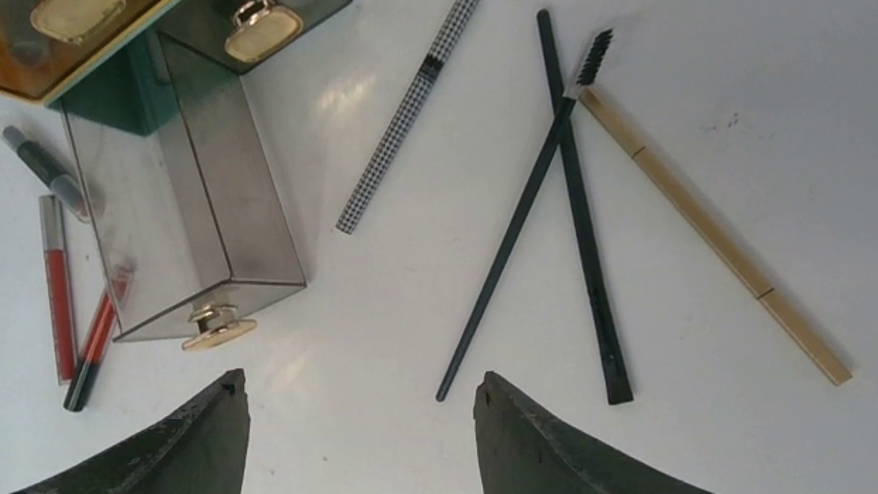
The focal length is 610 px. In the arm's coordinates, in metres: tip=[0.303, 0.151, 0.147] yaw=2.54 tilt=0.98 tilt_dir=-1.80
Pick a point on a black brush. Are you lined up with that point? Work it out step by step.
Black brush: pixel (597, 51)
Spot straight below the gripper: (516, 346)
Error right in the picture ≈ 0.038 m
Error up in the picture ≈ 0.122 m
Picture right, in the arm's axes = (cos(yaw), sin(yaw)) = (cos(2.54), sin(2.54)) = (-0.824, 0.566)
Picture up, in the arm's axes = (-sin(yaw), cos(yaw)) = (-0.566, -0.824)
Move = error right × picture right + error up × picture up = 0.038 × (-0.824, 0.566) + 0.122 × (-0.566, -0.824) = (-0.100, -0.079) m
Goal = tip + move = (0.303, 0.151) + (-0.100, -0.079) = (0.203, 0.072) m
Distance to move = √((-0.100)² + (-0.079)²) = 0.127 m
Lined up (within 0.02 m)? 0.127 ≥ 0.02, so no
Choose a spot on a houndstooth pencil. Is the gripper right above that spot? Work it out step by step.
Houndstooth pencil: pixel (465, 0)
Spot straight below the gripper: (516, 346)
Error right in the picture ≈ -0.022 m
Error up in the picture ≈ 0.162 m
Picture right, in the arm's axes = (cos(yaw), sin(yaw)) = (cos(2.54), sin(2.54)) = (-0.824, 0.566)
Picture up, in the arm's axes = (-sin(yaw), cos(yaw)) = (-0.566, -0.824)
Move = error right × picture right + error up × picture up = -0.022 × (-0.824, 0.566) + 0.162 × (-0.566, -0.824) = (-0.074, -0.146) m
Goal = tip + move = (0.303, 0.151) + (-0.074, -0.146) = (0.229, 0.005) m
Distance to move = √((-0.074)² + (-0.146)²) = 0.164 m
Lined up (within 0.02 m)? 0.164 ≥ 0.02, so no
